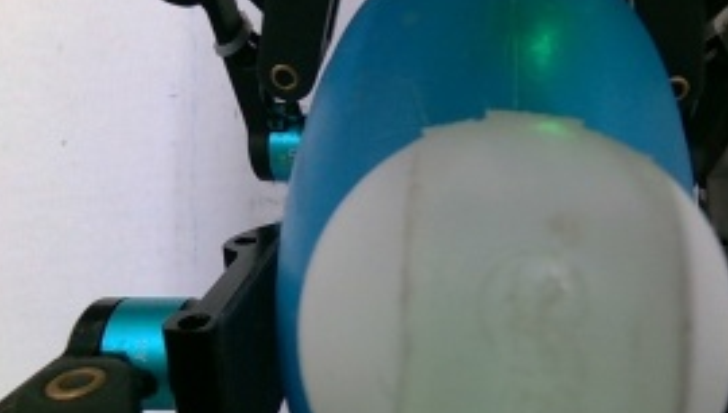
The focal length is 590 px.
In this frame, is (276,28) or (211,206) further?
(211,206)

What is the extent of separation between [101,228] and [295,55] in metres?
0.29

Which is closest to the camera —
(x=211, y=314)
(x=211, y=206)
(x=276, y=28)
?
(x=211, y=314)

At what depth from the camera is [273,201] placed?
1.172 feet

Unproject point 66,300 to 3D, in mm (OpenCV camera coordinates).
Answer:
(-177, 57, 365)

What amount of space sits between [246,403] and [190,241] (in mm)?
291

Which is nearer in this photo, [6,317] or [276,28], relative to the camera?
[276,28]

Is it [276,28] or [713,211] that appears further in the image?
[713,211]

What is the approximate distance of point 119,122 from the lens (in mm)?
371

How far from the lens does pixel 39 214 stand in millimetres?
371

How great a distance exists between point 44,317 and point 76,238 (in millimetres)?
51

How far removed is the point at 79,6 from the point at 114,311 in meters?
0.35

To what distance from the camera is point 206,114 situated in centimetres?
36.6

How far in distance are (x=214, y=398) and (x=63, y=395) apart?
0.057 feet

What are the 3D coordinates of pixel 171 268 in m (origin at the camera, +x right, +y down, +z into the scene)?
(-0.114, 0.038, 0.360)

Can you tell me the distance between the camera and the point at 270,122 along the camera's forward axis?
0.13 meters

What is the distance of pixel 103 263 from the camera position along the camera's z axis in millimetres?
364

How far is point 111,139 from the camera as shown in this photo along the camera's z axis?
371 millimetres

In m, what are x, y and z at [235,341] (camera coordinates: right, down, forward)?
(-0.017, 0.018, 0.080)

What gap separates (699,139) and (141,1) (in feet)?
1.13

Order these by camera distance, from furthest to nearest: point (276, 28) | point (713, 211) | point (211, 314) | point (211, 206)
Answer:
point (713, 211) → point (211, 206) → point (276, 28) → point (211, 314)

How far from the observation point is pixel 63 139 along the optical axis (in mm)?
373

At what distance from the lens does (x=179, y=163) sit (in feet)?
1.20
